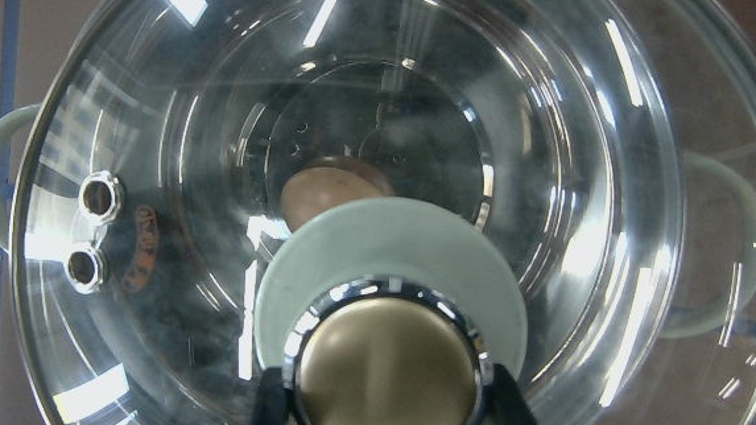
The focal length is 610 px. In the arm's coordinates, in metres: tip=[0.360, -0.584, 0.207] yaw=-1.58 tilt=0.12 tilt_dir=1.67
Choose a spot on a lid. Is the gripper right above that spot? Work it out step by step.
Lid: pixel (189, 90)
Spot straight below the gripper: (383, 400)
Offset right in the image ~ -0.087 m
Offset up in the image ~ 0.085 m
Image right, in the arm's axes = (cos(yaw), sin(yaw)) = (cos(-1.58), sin(-1.58)) = (-0.009, -1.000)
Image up, in the arm's axes = (-sin(yaw), cos(yaw)) = (1.000, -0.009)
Move = offset right * image right + offset up * image up = -0.087 * (-0.009, -1.000) + 0.085 * (1.000, -0.009) = (0.086, 0.086) m
New position = tip + move = (0.360, -0.584) + (0.086, 0.086) = (0.446, -0.498) m
Length of the move = sqrt(0.086**2 + 0.086**2) = 0.122 m
Lined up (within 0.02 m)? 0.122 >= 0.02, so no
